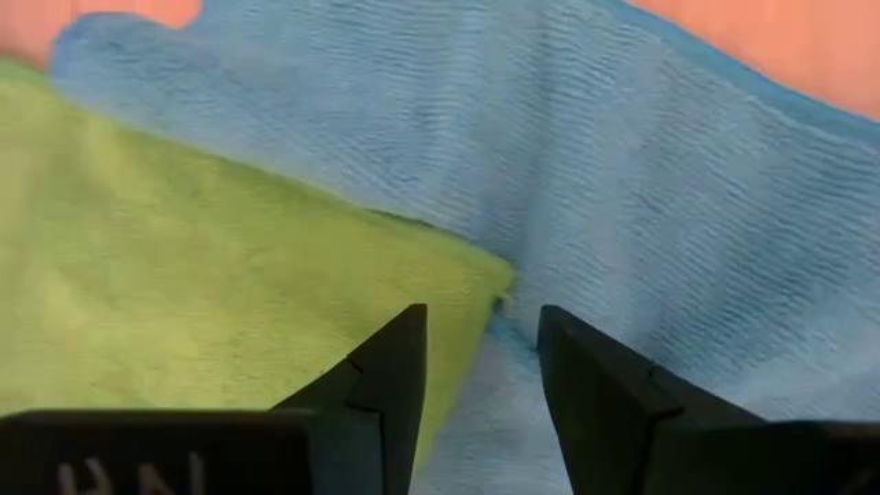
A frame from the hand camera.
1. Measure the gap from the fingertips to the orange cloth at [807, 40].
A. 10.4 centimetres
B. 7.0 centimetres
A.
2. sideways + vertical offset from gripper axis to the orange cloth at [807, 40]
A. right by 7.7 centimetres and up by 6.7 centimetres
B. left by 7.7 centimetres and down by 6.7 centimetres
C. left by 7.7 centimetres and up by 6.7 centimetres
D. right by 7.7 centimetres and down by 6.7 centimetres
A.
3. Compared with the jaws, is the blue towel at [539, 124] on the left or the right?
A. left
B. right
B.
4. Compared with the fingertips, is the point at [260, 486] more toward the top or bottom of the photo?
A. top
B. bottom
B.
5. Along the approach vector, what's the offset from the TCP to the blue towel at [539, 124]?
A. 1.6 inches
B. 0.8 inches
B.
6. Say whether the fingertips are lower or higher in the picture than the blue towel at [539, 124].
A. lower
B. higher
A.
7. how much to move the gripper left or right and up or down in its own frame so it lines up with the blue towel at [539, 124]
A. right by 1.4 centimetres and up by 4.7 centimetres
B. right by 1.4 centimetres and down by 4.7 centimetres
A.
